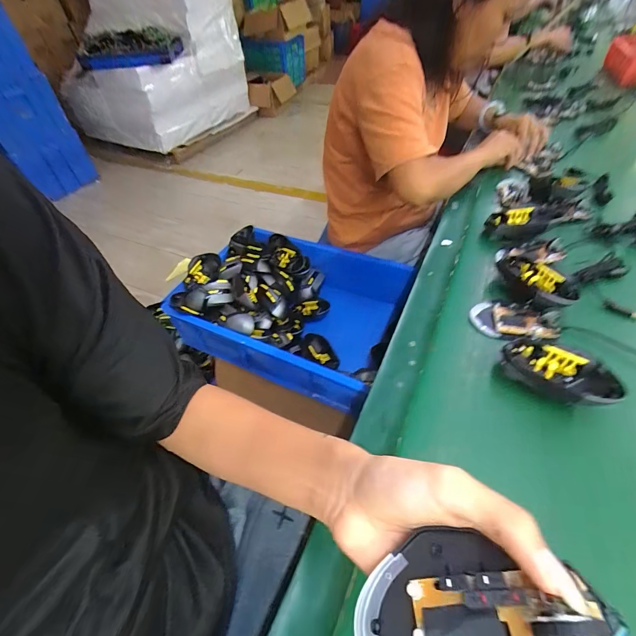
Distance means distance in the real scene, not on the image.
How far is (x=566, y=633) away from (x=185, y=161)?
2732 mm

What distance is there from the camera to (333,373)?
67.2 centimetres

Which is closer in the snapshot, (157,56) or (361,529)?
(361,529)

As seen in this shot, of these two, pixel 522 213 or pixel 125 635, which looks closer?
pixel 125 635

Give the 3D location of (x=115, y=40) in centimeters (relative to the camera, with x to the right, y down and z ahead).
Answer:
(-112.3, -154.1, 186.4)

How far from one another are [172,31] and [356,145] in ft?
6.977

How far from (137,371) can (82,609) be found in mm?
189

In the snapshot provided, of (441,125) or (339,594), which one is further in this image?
(441,125)

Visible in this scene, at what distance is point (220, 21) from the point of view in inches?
84.40

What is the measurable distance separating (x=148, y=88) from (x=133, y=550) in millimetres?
2505

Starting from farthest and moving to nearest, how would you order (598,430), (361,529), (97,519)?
(598,430)
(97,519)
(361,529)

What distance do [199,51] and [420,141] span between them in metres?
2.311

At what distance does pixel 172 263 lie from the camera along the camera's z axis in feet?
6.052

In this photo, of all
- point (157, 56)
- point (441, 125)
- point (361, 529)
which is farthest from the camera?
point (157, 56)

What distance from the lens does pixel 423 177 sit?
643mm

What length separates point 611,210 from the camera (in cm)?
62.6

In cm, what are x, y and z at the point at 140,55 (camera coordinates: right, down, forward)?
(-97.4, -143.5, 183.8)

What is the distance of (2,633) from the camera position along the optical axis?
0.686 feet

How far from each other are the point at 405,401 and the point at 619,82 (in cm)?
130.0

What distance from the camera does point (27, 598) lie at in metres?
0.222

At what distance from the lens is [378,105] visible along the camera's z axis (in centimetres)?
62.6

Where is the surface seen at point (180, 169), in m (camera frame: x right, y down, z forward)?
(-0.973, -1.053, 2.381)

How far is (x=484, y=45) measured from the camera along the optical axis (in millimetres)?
669
